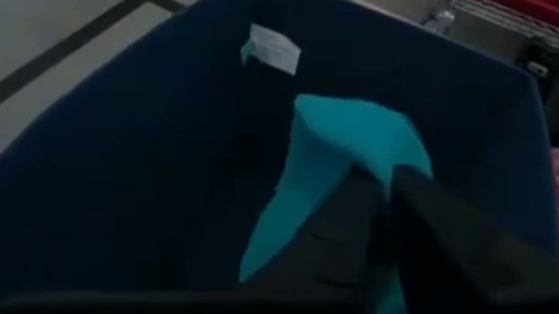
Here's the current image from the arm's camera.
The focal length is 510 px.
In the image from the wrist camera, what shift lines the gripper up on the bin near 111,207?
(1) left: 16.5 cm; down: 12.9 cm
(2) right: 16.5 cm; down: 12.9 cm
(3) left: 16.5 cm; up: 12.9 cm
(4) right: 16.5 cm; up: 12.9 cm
(1) left: 16.5 cm; down: 12.9 cm
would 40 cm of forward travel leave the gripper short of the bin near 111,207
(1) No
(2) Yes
(1) No
